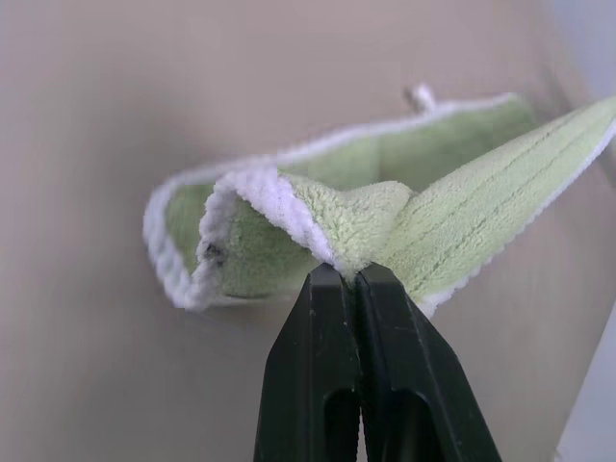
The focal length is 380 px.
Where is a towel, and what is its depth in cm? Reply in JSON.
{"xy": [424, 194], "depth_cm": 12.0}
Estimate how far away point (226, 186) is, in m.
0.09
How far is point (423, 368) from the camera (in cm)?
6.1
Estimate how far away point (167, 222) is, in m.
0.14
